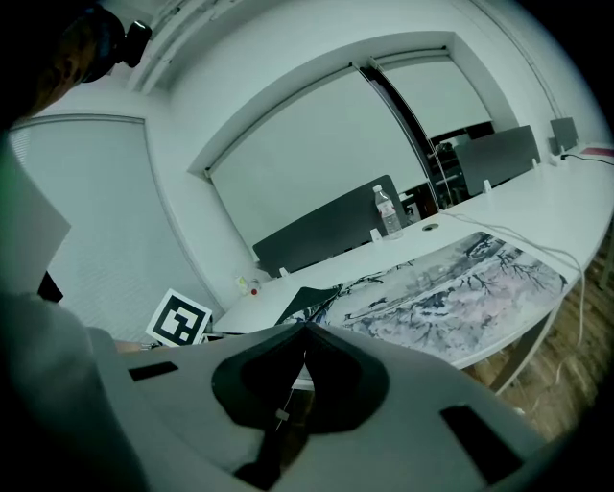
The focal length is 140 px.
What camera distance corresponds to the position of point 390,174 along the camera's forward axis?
672 mm

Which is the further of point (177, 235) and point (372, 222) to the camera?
point (177, 235)

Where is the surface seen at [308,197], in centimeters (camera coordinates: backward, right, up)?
(-82.7, 1.4, 30.6)

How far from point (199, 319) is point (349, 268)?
485 mm

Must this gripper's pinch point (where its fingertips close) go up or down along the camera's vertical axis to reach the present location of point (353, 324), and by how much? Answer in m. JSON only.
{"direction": "down", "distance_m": 0.105}

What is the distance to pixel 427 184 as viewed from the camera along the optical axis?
0.66 meters

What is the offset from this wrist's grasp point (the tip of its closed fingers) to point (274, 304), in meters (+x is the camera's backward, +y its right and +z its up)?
(-0.452, -0.118, -0.167)

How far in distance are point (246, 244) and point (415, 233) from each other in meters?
1.07

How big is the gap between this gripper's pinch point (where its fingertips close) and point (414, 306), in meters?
0.26

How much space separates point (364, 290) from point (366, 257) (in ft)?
0.68

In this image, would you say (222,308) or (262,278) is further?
(262,278)

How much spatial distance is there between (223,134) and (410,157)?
1.14 m

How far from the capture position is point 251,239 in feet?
3.35

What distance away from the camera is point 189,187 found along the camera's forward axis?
2.686 feet

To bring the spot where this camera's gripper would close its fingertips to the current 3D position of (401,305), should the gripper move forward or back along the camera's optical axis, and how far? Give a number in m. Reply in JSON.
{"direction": "forward", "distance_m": 0.148}

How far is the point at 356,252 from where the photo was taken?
636 millimetres

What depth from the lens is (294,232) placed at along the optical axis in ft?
2.38

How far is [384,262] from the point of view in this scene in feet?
1.43

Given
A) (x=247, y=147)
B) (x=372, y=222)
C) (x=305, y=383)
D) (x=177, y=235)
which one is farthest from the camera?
(x=247, y=147)

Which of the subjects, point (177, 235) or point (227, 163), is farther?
point (227, 163)

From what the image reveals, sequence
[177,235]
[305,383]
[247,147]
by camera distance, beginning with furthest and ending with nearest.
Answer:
[247,147] → [177,235] → [305,383]

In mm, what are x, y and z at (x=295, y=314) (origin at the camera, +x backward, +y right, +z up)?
(-417, -33, -197)

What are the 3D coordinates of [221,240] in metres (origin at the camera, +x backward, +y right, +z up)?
(-0.927, -0.589, 0.061)

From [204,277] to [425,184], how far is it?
141.7 centimetres

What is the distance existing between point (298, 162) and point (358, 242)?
0.57 m

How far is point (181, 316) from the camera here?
5.24 inches

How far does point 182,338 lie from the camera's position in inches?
4.75
